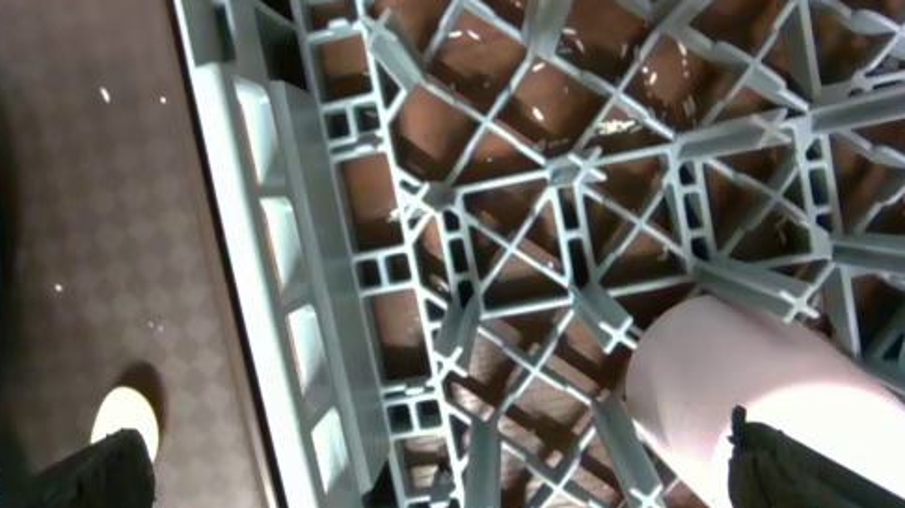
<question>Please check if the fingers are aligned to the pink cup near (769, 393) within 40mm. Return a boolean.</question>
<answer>false</answer>
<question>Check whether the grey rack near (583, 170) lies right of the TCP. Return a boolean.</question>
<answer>true</answer>
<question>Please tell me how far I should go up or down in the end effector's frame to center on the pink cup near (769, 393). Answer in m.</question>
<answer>Shift 0.034m down.</answer>
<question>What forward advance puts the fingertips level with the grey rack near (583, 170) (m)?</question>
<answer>The grey rack near (583, 170): 0.169m.</answer>
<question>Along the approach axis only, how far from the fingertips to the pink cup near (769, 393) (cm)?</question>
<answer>6.7cm.</answer>
